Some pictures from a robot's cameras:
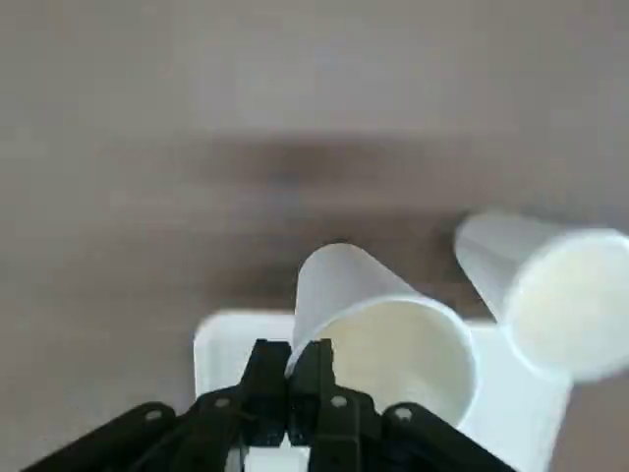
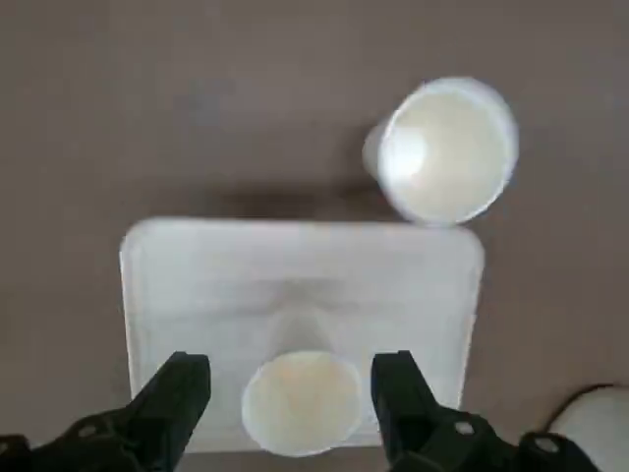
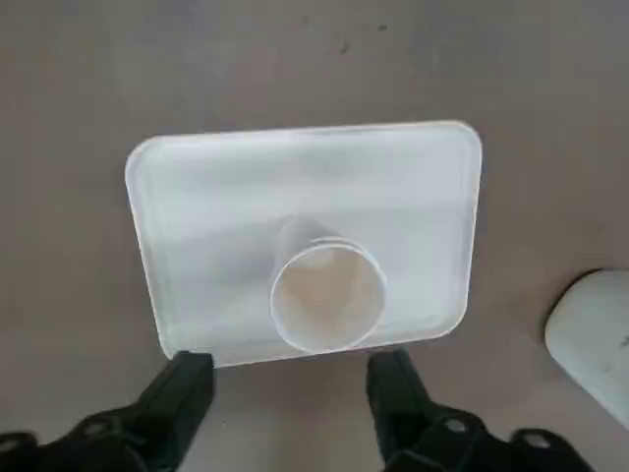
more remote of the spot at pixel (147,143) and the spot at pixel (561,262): The spot at pixel (561,262)
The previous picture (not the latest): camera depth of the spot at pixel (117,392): 13.1in
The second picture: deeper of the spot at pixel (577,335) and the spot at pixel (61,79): The spot at pixel (577,335)
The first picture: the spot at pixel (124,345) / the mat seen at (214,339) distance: 2.9in
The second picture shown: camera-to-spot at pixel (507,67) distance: 11.8in
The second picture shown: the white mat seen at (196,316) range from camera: 12.7in
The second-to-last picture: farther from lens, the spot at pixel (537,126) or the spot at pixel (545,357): The spot at pixel (545,357)
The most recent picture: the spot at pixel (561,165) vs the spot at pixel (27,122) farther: The spot at pixel (561,165)
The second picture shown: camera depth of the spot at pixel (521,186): 12.8in
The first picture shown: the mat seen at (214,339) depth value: 11.7in
